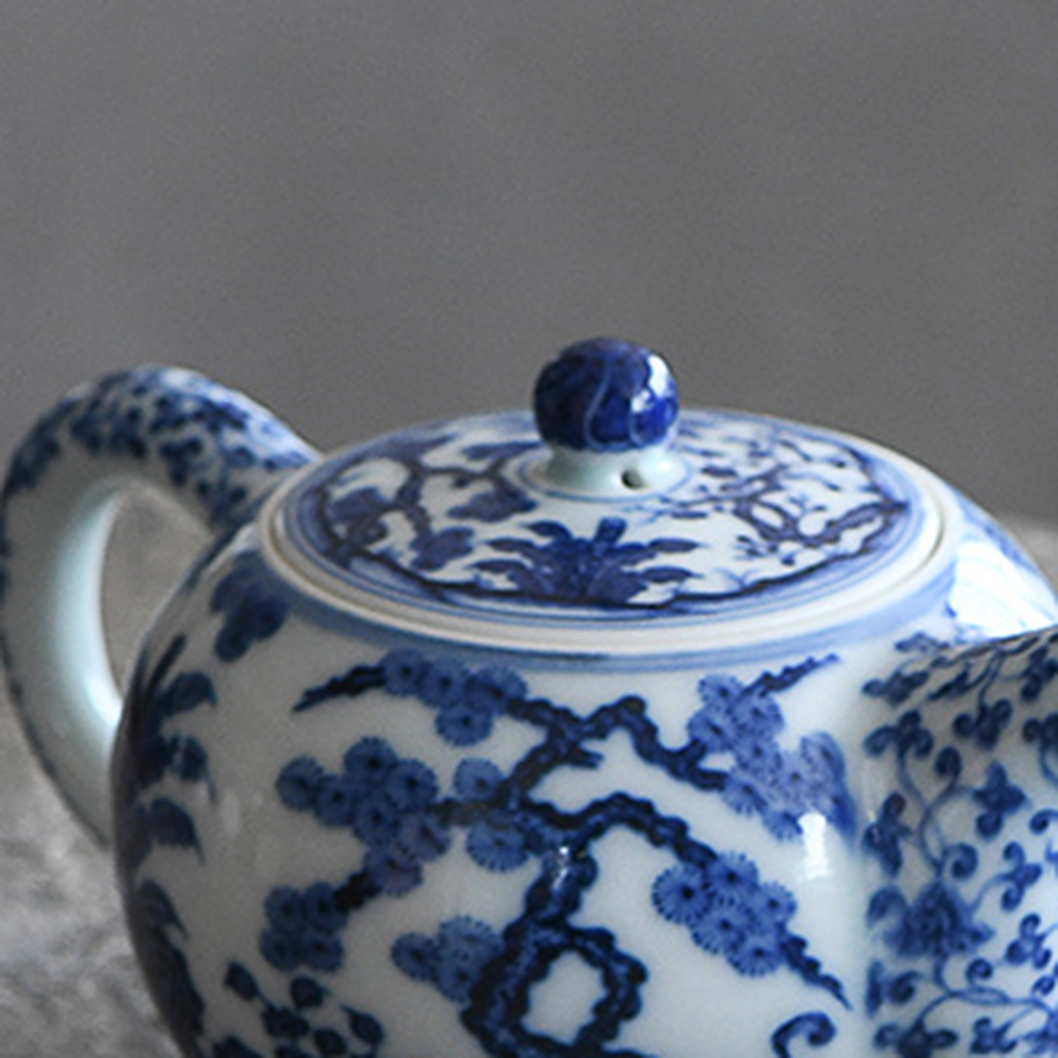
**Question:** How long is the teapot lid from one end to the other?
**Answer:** Approximately 7.5 centimetres.

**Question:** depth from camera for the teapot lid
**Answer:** Depth: 61.7 centimetres.

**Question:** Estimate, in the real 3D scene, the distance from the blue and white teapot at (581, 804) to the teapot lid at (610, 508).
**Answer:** Close to 3.9 centimetres.

